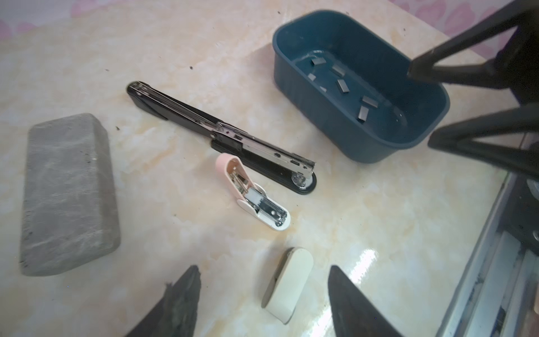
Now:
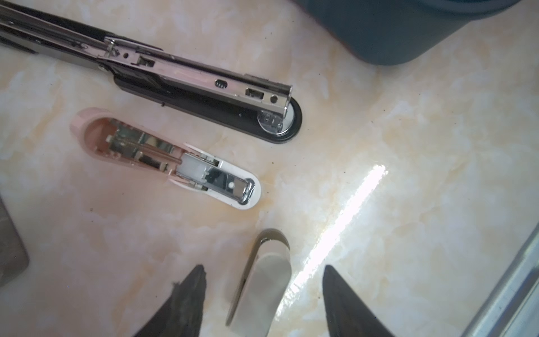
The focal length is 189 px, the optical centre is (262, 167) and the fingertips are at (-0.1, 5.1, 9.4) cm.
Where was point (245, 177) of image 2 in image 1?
[282, 209]
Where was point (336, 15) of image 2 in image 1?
[336, 135]
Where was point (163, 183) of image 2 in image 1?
[227, 205]
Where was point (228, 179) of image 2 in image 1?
[272, 207]
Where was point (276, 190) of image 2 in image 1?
[298, 222]
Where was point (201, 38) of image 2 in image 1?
[262, 131]
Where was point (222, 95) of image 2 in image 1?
[279, 161]
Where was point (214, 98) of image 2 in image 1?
[273, 162]
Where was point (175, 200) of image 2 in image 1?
[233, 218]
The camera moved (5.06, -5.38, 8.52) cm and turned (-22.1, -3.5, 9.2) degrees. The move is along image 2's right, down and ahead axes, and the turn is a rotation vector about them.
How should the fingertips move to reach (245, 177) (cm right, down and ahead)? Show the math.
In image 1: (282, 209)
Lens distortion: small
Corrected for the turn = (282, 209) rotated by (22.1, 3.5, -9.2) degrees = (294, 131)
Shift in x = 294 - 245 = 49 px
Pixels from centre = 294 - 262 = 32 px
Depth = (focal length * move right - pixels from centre * move ahead) / shift = (189 * 5.06 - 32 * 8.52) / 49 = (956.34 - 272.64) / 49 = 683.7 / 49 = 14.0 cm
Right of the camera = (x - centre x) * depth / focal length = (245 - 262) * 14.0 / 189 = -1.3 cm
Down from the camera = (y - centre y) * depth / focal length = (177 - 167) * 14.0 / 189 = 0.7 cm
From the fingertips = (right, down, depth) - fingertips = (-1.3, 0.7, 14.0) - (-0.1, 5.1, 9.4) = (-1.2, -4.4, 4.6) cm
Between the fingers? no
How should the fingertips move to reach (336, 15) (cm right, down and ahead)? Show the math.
In image 1: (336, 135)
Lens distortion: small, but non-square pixels can throw off triangulation
Estimated depth ≈ 13.3 cm
Right of the camera ≈ 5.2 cm
Down from the camera ≈ -10.1 cm
From the fingertips = (right, down, depth) - fingertips = (5.2, -10.1, 13.3) - (-0.1, 5.1, 9.4) = (5.3, -15.2, 3.9) cm
Between the fingers? no
